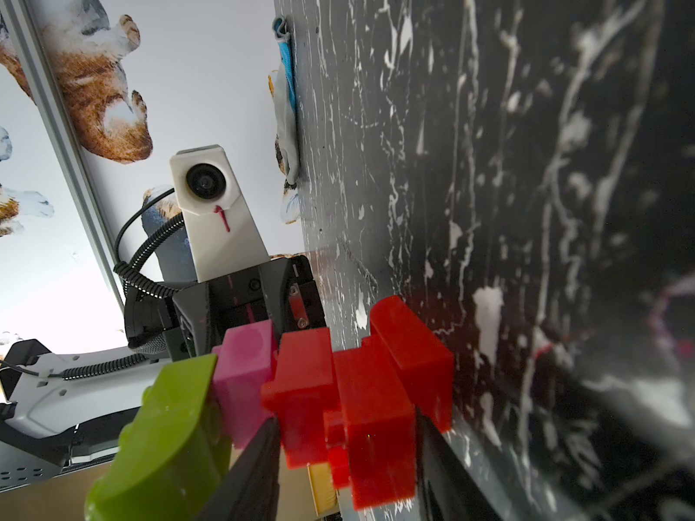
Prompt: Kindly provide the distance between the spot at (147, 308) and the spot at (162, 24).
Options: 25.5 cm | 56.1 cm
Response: 56.1 cm

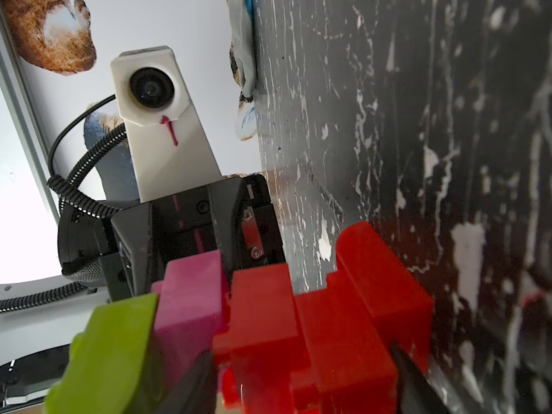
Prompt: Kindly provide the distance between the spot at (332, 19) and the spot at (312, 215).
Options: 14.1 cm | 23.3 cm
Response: 14.1 cm

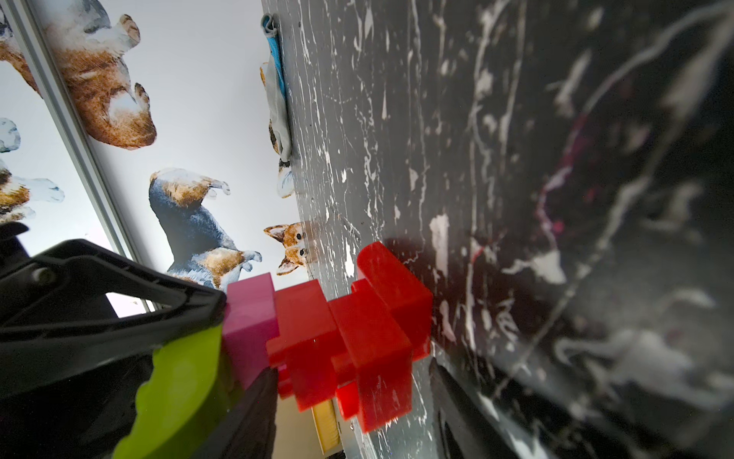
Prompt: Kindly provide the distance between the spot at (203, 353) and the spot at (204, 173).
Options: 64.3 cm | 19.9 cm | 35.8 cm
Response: 64.3 cm

